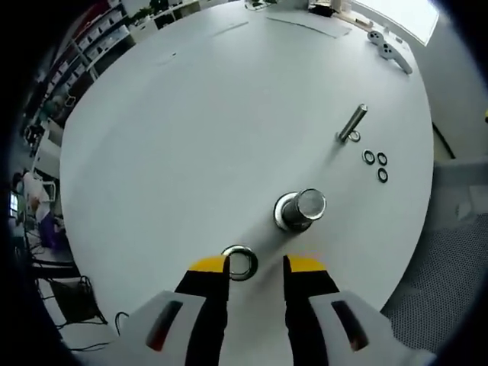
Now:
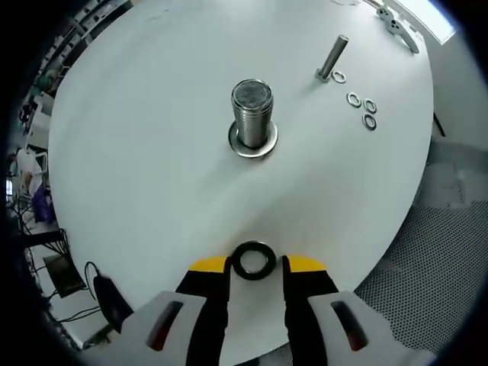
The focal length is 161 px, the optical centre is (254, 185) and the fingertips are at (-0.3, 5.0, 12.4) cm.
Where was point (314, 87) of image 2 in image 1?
[335, 151]
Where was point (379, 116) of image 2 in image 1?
[389, 165]
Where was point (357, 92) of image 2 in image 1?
[370, 147]
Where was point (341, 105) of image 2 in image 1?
[357, 164]
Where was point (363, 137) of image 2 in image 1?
[377, 190]
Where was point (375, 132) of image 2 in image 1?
[387, 183]
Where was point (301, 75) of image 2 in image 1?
[321, 141]
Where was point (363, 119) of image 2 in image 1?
[377, 173]
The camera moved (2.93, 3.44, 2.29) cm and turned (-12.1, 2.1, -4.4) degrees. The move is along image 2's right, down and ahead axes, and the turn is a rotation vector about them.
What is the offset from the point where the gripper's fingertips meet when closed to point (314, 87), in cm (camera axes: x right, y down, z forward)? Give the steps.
Match in image 1: (335, 151)
Lens distortion: too large to triangulate
Depth ~ 13.3 cm
Right of the camera ~ 6.1 cm
Down from the camera ~ -9.9 cm
Offset = (right, down, depth) - fingertips = (6.1, -9.9, 13.3) - (-0.3, 5.0, 12.4) = (6.4, -14.9, 0.9) cm
Between the fingers? no
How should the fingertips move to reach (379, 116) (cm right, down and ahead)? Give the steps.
Match in image 1: (389, 165)
Lens distortion: too large to triangulate
Depth ~ 13.2 cm
Right of the camera ~ 14.5 cm
Down from the camera ~ -8.0 cm
Offset = (right, down, depth) - fingertips = (14.5, -8.0, 13.2) - (-0.3, 5.0, 12.4) = (14.8, -13.0, 0.8) cm
Between the fingers? no
